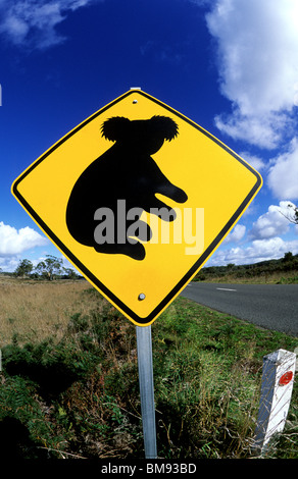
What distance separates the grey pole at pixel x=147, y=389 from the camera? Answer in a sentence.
The distance from the camera to the grey pole at pixel x=147, y=389 is 97 cm.
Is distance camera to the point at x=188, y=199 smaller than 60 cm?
nope
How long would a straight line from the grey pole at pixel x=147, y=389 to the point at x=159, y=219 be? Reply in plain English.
Straight-line distance, the grey pole at pixel x=147, y=389 to the point at x=159, y=219: 60 cm.
